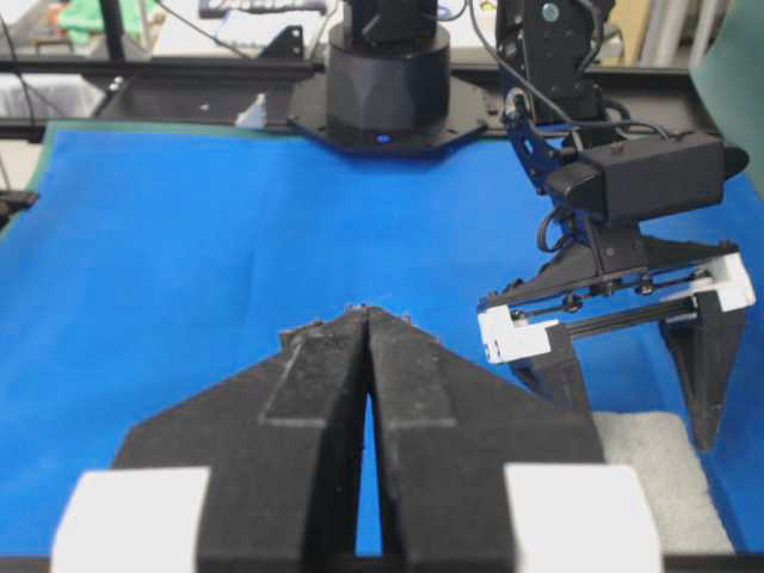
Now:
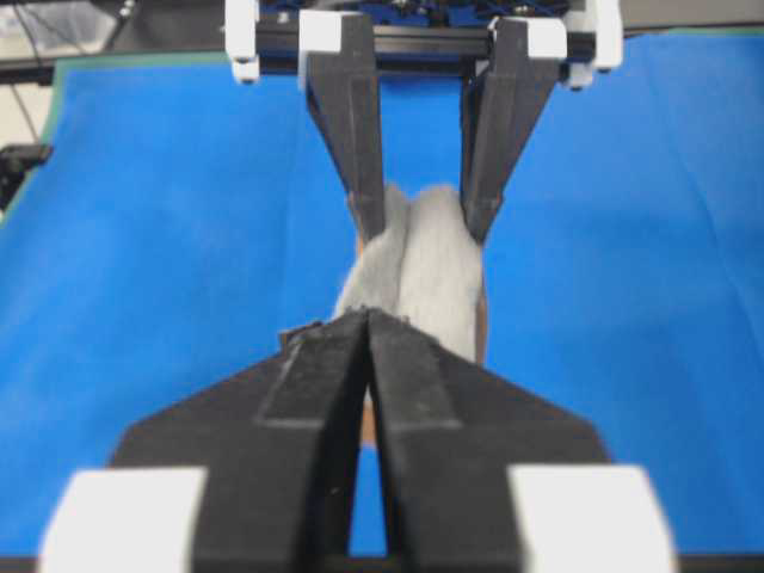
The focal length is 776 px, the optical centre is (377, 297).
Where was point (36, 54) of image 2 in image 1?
[31, 114]
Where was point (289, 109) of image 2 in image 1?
[259, 175]
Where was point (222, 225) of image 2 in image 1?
[192, 266]
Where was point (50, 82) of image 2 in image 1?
[40, 140]
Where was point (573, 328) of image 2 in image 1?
[499, 364]
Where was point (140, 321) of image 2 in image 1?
[111, 342]
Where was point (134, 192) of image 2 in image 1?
[112, 235]
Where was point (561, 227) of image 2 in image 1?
[494, 283]
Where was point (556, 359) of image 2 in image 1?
hidden
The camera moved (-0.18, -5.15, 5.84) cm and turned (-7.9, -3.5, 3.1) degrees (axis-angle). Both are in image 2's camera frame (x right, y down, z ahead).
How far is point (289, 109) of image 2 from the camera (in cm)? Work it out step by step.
Match in image 1: (259, 175)
Lens distortion: small
Corrected for the turn = (259, 175) rotated by (7.9, 3.5, -3.1) degrees = (295, 69)
Shift in y = 69 - 109 = -40 px
Pixels from centre = 69 - 297 = -228 px
Depth = (focal length * move down - pixels from centre * move ahead) / shift = (776 * (-5.15) - (-228) * 5.84) / (-40) = (-3996.4 - (-1331.52)) / (-40) = -2664.88 / (-40) = 66.6 cm
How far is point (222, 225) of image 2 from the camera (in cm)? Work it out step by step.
Match in image 1: (192, 266)
Lens distortion: small
Corrected for the turn = (192, 266) rotated by (7.9, 3.5, -3.1) degrees = (235, 168)
Shift in y = 168 - 225 = -57 px
Pixels from centre = 168 - 297 = -129 px
Depth = (focal length * move down - pixels from centre * move ahead) / shift = (776 * (-5.15) - (-129) * 5.84) / (-57) = (-3996.4 - (-753.36)) / (-57) = -3243.04 / (-57) = 56.9 cm
